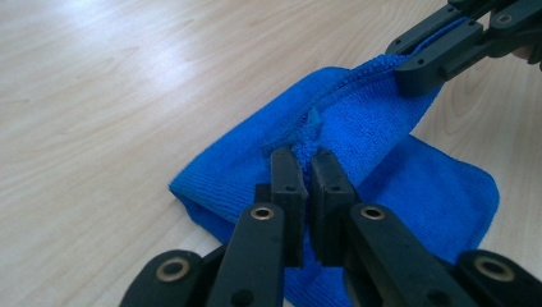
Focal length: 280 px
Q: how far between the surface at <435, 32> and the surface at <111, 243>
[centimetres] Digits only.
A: 21.1
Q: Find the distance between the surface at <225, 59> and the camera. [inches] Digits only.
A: 10.4
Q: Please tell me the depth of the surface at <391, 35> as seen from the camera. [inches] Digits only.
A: 12.5
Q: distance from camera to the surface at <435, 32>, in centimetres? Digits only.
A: 14.7
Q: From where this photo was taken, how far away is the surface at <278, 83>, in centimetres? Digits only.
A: 24.8
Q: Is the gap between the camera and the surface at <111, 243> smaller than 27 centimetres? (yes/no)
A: yes
